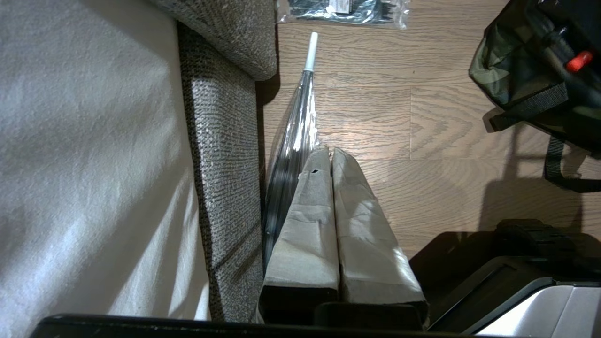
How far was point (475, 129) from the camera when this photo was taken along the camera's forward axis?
1.755ft

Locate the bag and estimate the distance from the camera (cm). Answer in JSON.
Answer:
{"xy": [503, 75], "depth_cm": 48.6}

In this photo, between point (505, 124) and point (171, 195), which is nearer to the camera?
point (171, 195)

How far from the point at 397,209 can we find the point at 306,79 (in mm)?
283

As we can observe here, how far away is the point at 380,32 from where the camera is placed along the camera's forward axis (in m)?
0.528

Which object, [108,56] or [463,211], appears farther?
[463,211]

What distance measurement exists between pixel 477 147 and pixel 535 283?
0.954ft

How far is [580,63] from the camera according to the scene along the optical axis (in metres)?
0.383

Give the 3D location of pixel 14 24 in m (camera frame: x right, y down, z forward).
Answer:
(-0.088, -0.047, 0.097)

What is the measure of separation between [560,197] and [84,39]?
0.697 m

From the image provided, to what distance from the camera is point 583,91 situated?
393 millimetres

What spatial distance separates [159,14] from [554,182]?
64.4 cm

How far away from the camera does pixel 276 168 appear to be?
0.532 m

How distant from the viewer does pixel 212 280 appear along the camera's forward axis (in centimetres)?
26.4

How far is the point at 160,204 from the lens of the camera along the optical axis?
18.4cm

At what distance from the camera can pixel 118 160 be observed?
0.147 m

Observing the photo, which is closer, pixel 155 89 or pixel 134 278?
pixel 134 278

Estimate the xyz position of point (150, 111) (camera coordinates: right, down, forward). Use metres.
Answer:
(-0.086, -0.037, 0.179)
